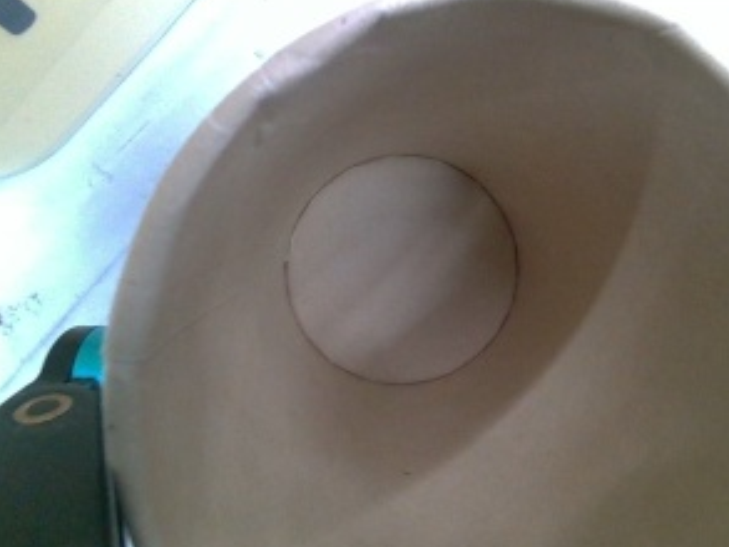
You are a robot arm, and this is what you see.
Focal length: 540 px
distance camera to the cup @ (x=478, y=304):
11 centimetres.
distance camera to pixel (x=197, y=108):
12 centimetres.
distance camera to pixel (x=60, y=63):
9 centimetres.
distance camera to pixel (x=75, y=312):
13 centimetres.
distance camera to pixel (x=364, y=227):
11 centimetres.
